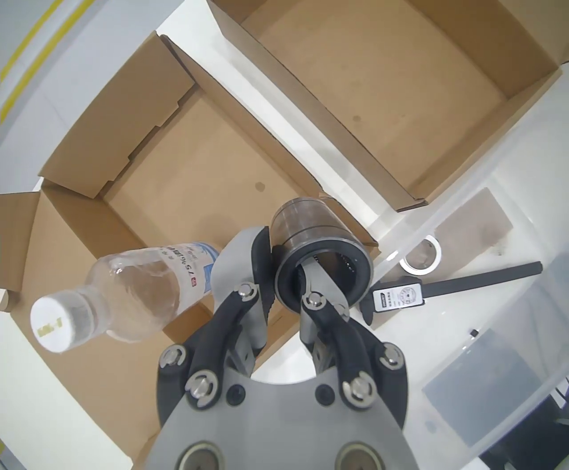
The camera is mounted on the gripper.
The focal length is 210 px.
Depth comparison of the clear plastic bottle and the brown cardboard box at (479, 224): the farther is the brown cardboard box.
